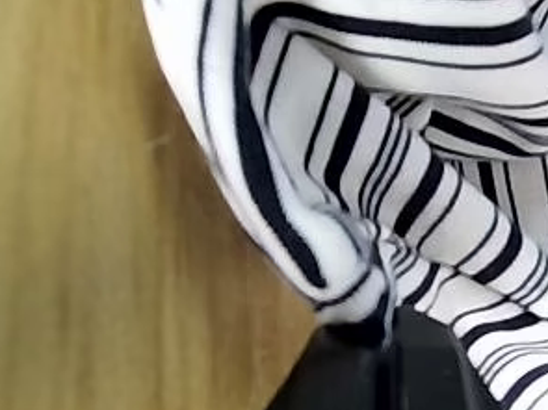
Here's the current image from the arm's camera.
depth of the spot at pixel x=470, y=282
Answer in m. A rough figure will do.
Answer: 0.14m
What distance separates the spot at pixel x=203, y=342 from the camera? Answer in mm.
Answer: 116mm
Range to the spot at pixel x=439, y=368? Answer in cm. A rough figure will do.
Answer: 7cm
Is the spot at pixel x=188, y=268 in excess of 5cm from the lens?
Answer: Yes
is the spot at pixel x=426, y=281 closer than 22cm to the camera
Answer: Yes
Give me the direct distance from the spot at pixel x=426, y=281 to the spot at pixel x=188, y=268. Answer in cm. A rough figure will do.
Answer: 5cm
